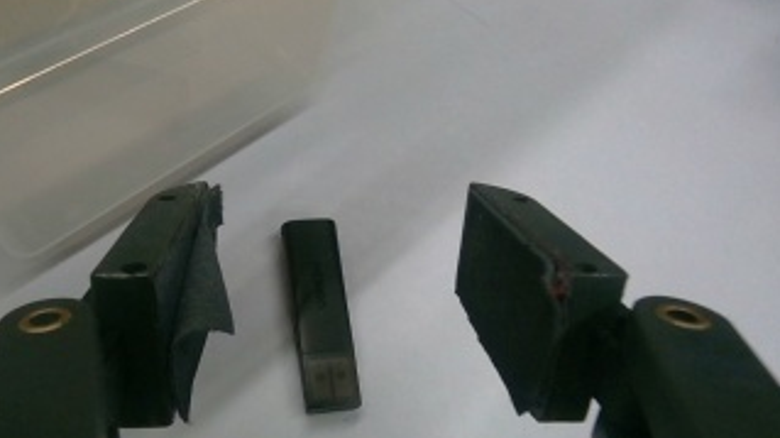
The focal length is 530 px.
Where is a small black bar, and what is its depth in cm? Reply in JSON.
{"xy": [321, 316], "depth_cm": 16.0}
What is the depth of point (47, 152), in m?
0.12
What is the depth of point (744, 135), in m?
0.23
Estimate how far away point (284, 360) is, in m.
0.16
